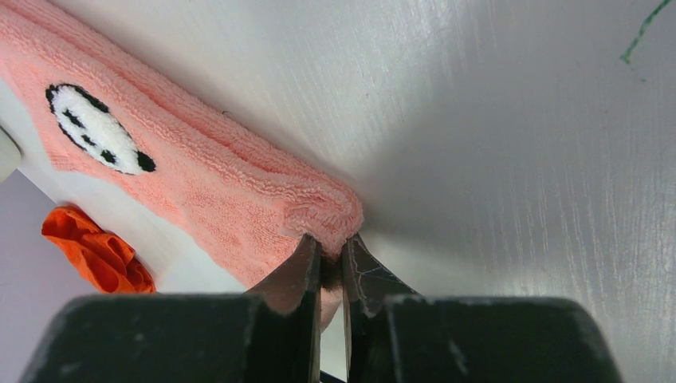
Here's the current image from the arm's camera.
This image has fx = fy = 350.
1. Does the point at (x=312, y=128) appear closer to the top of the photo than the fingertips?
yes
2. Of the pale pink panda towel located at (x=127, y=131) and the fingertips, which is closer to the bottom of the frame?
the fingertips
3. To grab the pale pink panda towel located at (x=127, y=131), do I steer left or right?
left
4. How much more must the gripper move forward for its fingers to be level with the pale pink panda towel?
43 mm
